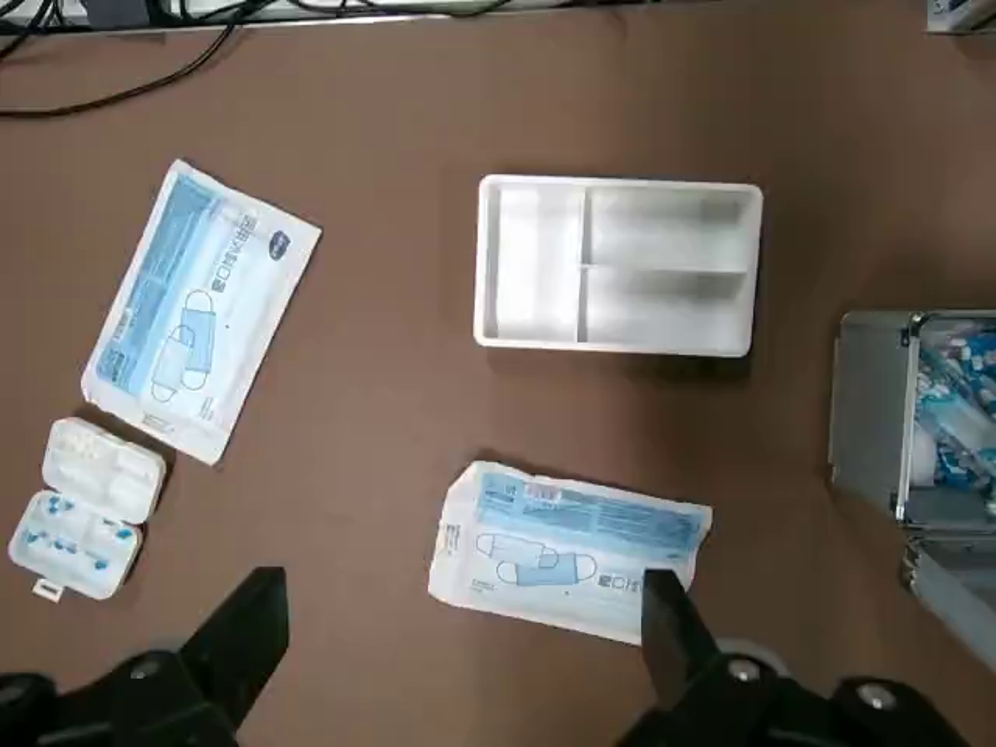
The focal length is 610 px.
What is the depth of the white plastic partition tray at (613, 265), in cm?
52.2
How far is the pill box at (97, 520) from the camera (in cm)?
60.0
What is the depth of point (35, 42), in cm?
54.6
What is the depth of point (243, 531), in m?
0.585
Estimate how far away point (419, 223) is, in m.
0.546
